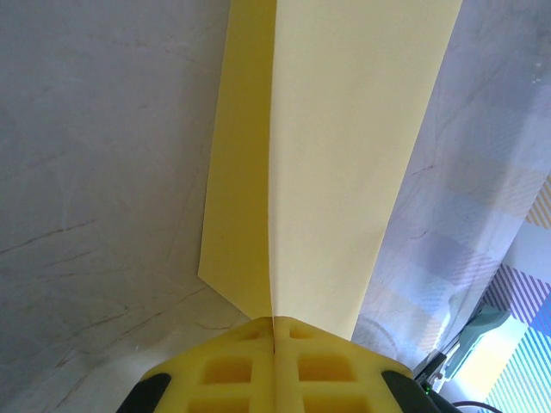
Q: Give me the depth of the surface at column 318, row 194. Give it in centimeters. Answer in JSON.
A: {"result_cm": 9.7}
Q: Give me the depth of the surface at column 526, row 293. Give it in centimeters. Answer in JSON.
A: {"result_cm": 61.1}
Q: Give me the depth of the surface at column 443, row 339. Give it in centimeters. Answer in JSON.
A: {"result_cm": 46.7}
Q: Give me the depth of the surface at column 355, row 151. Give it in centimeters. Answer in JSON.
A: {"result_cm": 10.3}
